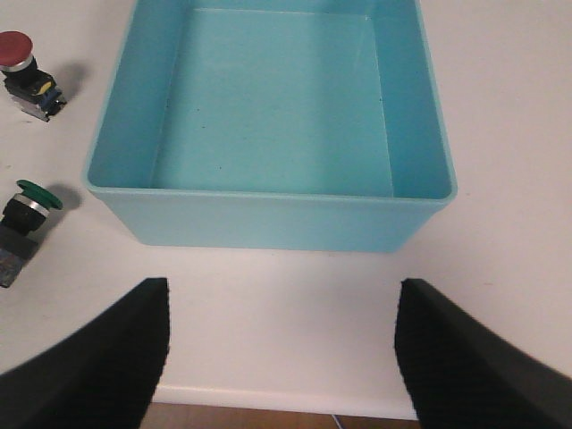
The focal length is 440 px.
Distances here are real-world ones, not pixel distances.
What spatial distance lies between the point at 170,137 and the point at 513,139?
0.33 meters

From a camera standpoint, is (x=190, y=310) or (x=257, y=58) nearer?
(x=190, y=310)

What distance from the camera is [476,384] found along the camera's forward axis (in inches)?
2.98

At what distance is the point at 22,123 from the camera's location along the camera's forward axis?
41.5cm

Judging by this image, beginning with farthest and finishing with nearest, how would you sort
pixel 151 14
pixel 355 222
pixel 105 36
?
pixel 105 36 > pixel 151 14 > pixel 355 222

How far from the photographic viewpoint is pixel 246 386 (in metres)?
0.31

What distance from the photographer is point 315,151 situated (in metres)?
0.41

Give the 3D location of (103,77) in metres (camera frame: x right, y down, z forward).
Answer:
(-0.189, -0.129, 0.447)

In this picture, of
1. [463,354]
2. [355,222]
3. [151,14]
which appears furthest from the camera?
[151,14]

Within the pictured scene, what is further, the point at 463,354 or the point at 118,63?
the point at 118,63

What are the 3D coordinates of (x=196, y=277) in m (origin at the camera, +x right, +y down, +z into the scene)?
(-0.074, 0.058, 0.348)

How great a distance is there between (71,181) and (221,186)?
132 millimetres

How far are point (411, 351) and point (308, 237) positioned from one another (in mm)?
225

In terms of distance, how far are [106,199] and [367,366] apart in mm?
217

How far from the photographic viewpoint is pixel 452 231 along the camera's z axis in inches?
15.02

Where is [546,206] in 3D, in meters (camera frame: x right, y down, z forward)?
(0.234, 0.001, 0.401)

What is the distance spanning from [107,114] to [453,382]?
0.28 metres

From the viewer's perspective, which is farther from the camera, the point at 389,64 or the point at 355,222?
the point at 389,64

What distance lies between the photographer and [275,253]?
36.0 centimetres

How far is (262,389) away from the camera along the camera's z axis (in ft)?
1.02

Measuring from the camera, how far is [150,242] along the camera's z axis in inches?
13.84

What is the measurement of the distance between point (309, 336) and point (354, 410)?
0.06m

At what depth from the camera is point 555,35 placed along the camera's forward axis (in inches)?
20.24
